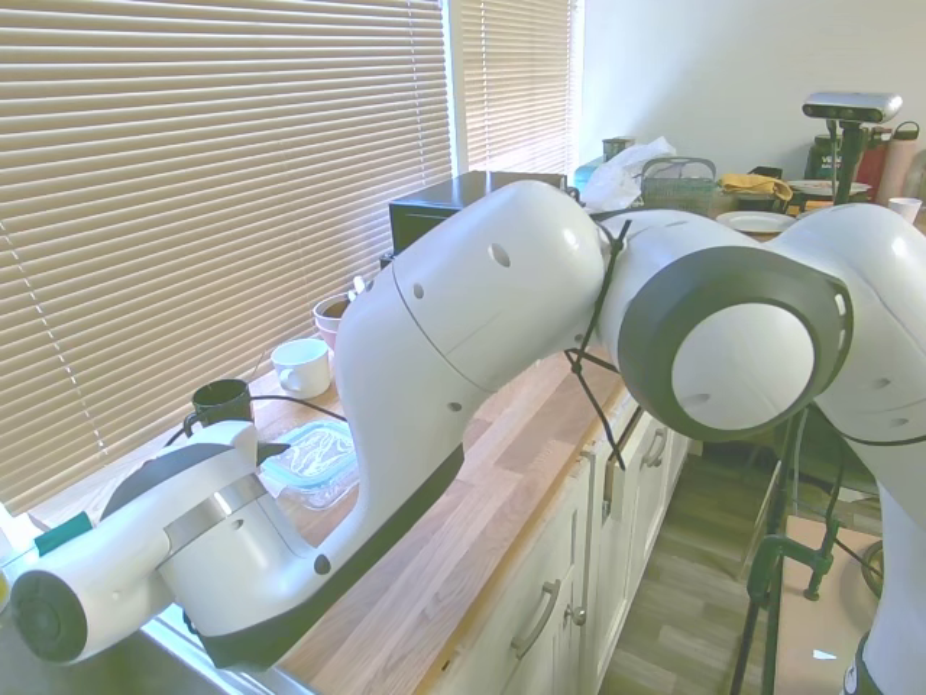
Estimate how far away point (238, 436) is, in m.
0.587
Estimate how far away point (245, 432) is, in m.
0.610
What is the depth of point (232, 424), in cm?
59.6
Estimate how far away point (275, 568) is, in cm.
42.2
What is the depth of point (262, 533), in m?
0.429
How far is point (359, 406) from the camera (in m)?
0.342
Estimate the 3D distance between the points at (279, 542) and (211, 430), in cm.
19.6
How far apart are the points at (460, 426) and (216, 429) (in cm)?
33.9
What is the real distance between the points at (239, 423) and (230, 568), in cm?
21.8
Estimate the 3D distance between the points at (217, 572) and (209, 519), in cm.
3.8
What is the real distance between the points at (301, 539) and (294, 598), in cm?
5.5
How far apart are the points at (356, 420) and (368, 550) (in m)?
0.097
